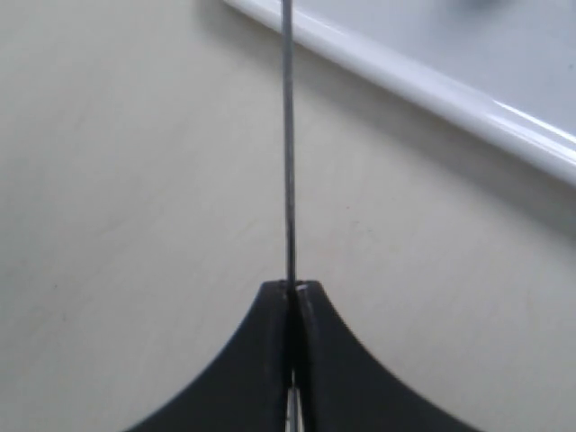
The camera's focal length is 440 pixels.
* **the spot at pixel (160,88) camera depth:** 23.0 centimeters
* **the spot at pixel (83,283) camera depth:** 20.6 centimeters
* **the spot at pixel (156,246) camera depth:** 20.0 centimeters
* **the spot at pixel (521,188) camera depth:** 15.8 centimeters
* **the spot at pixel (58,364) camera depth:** 19.6 centimeters
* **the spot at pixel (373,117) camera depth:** 18.6 centimeters
